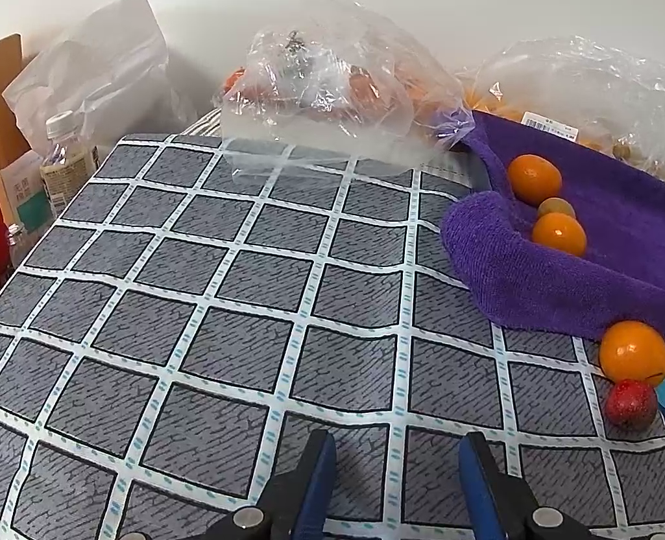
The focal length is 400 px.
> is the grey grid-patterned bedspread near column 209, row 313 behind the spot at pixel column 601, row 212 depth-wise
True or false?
false
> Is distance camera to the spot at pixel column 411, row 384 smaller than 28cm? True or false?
true
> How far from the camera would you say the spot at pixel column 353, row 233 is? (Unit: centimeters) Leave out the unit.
20.4
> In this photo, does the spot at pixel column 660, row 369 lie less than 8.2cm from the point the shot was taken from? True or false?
false
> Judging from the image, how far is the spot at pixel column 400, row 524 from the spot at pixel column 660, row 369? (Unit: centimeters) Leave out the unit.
12.9
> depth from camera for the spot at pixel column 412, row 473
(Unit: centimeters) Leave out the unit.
11.0
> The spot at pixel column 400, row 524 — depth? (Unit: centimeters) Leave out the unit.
9.7
